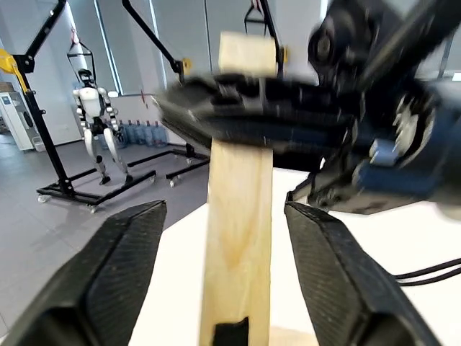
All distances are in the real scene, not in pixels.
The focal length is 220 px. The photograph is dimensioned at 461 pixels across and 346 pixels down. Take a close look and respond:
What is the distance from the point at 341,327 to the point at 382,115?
0.278 feet

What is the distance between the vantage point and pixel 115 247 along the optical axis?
2.41 inches

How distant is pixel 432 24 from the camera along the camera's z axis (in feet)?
0.241

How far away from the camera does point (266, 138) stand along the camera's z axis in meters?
0.100

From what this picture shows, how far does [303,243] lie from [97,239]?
70 millimetres

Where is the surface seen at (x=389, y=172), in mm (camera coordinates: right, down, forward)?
(61, -6, 84)

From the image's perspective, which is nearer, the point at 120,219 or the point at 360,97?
the point at 120,219

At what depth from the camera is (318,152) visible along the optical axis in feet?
0.348

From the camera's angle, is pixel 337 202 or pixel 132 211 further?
pixel 337 202

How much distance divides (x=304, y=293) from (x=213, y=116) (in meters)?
0.083

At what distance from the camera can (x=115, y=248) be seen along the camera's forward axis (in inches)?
2.40

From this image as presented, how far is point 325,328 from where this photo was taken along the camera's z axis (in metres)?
0.064

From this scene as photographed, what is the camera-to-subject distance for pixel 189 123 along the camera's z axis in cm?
10.5

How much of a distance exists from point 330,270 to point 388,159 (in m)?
0.052

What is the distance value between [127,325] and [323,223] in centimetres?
6.8

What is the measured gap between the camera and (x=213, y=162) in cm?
10.1

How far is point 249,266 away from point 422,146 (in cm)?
8.1

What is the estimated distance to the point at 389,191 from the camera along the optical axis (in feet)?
0.273

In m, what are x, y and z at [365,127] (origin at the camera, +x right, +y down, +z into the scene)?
(0.057, -0.026, 0.093)

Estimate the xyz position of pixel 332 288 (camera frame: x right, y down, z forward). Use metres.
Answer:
(0.028, 0.028, 0.061)

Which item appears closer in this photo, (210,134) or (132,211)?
(132,211)
